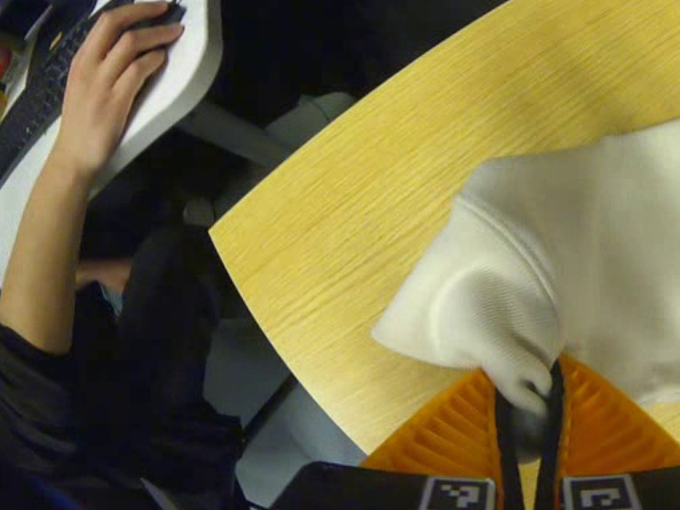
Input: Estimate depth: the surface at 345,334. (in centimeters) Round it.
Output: 23 centimeters
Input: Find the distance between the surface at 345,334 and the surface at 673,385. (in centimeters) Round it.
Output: 17 centimeters
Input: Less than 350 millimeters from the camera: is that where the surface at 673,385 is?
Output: yep
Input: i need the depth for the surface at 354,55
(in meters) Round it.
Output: 0.90 meters
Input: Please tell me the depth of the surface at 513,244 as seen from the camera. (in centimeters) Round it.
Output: 14 centimeters
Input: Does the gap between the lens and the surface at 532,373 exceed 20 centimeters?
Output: nope
